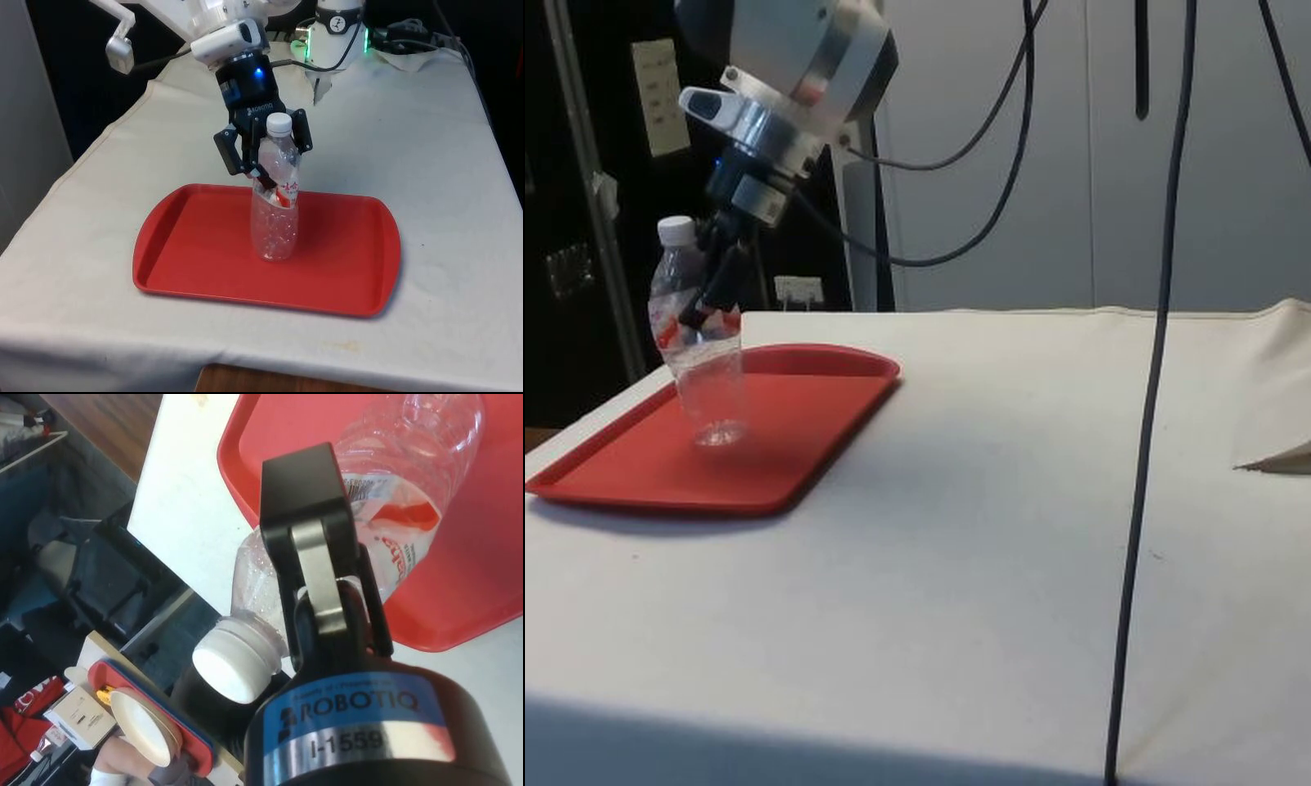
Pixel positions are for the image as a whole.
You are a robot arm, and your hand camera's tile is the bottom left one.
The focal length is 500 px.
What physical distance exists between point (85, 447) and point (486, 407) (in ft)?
6.698

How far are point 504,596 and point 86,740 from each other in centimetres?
119.3

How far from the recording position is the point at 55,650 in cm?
266.5

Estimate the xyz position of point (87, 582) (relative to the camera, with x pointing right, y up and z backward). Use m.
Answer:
(-0.581, 0.055, -1.654)

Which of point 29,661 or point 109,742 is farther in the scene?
point 29,661

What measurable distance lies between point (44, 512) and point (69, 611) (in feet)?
1.880

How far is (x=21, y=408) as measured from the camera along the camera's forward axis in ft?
6.636

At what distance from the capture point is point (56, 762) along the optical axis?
4.004 m

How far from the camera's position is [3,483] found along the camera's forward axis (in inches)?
70.70

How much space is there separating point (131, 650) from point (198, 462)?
1.119 metres

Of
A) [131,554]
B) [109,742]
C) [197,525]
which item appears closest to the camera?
[197,525]

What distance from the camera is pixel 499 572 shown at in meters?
0.360

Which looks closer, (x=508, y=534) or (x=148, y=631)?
(x=508, y=534)

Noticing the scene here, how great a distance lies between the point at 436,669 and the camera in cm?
46.9

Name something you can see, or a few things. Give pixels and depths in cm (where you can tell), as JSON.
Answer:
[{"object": "bottle", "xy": [408, 483]}, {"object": "red tray", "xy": [269, 443], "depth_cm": 40.9}]

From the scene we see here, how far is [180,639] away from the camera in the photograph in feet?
8.969

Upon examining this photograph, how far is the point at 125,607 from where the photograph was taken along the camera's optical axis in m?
1.588

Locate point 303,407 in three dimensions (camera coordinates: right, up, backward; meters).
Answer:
(0.029, 0.141, -0.369)
